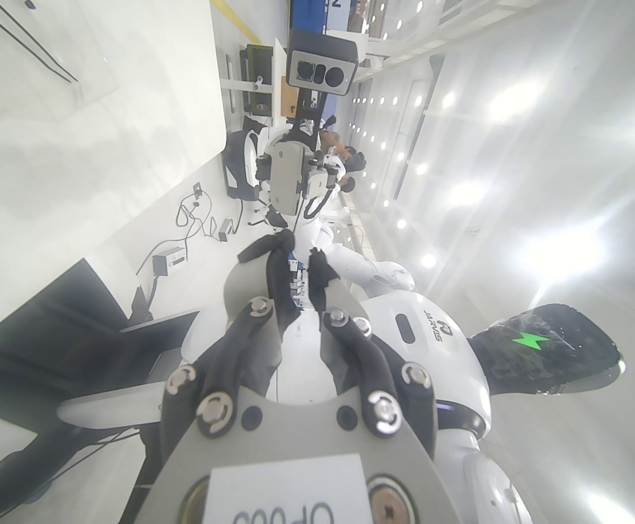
From the spot at <508, 91>, how far is the spot at <237, 85>? In metres, please. Answer in JSON.

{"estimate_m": 4.49}

Which of these two is further from the camera: the spot at <299, 74>, the spot at <505, 261>? Answer in JSON.

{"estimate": "spot at <505, 261>"}

Camera distance of the spot at <456, 49>? In metres, please. Answer in JSON.

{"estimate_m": 4.42}

Please tell me the depth of the spot at <237, 85> as seen from the camera. In metres, please. Answer in JSON.

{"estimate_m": 1.78}

Check if the spot at <381, 224> is closer to camera than the spot at <508, 91>. Answer in JSON.

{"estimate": false}

